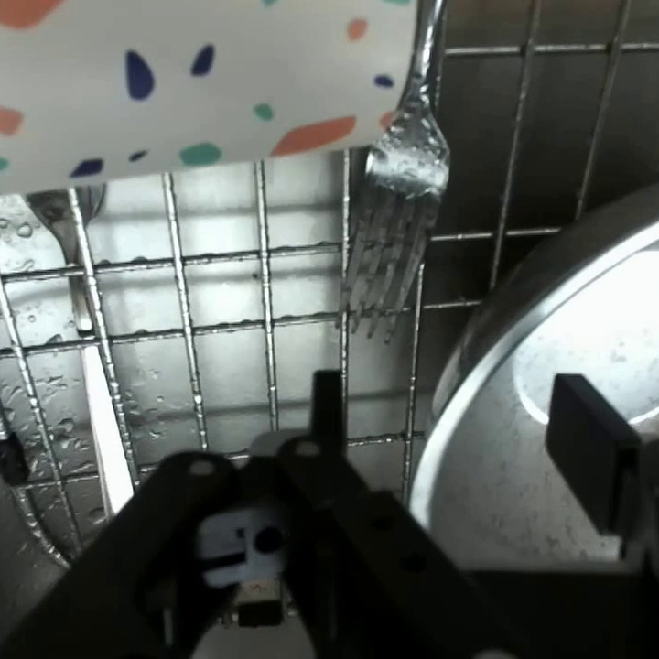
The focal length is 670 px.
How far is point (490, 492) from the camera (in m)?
0.259
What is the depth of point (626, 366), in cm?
26.3
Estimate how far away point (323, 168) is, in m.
0.219
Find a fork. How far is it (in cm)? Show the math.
Pixel: (409, 158)
Opposite edges: (366, 159), (448, 178)
Size in pixels = sqrt((448 - 366)**2 + (178 - 159)**2) = 84 px
Physical size ~ 2.6 cm
Distance from the camera = focal length * physical size / size in pixels = 670 * 2.6 / 84 = 20.7 cm
